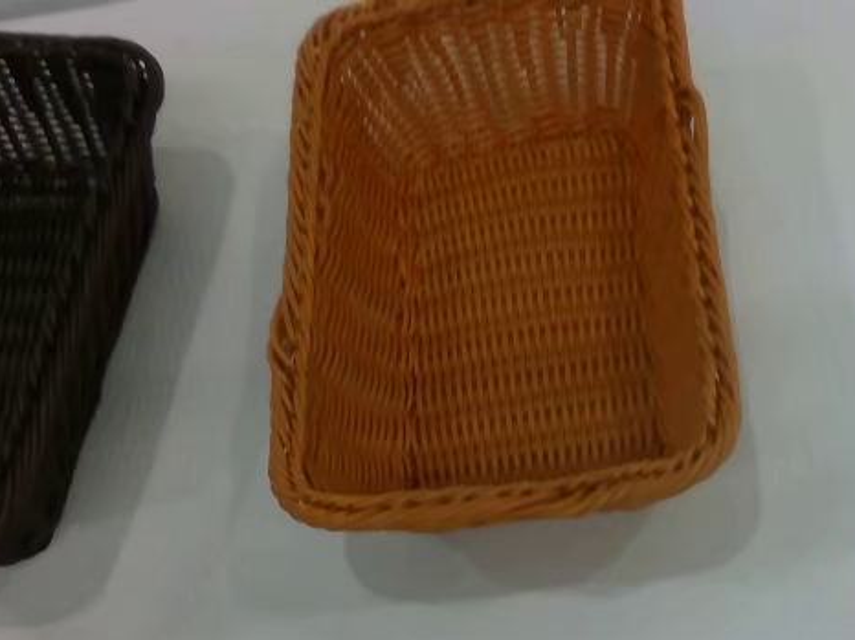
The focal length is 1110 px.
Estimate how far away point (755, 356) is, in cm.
54.8
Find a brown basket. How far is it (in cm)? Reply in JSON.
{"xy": [501, 334], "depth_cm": 57.1}
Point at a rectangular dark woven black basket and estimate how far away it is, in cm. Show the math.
Pixel: (57, 109)
Edge pixels: (62, 37), (62, 512)
Size in pixels = 512 − 37 = 475 px
Physical size ≈ 26.0 cm
Depth = focal length × physical size / size in pixels = 1110 × 26.0 / 475 = 60.8 cm
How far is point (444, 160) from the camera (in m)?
0.631
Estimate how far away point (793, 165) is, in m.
0.596
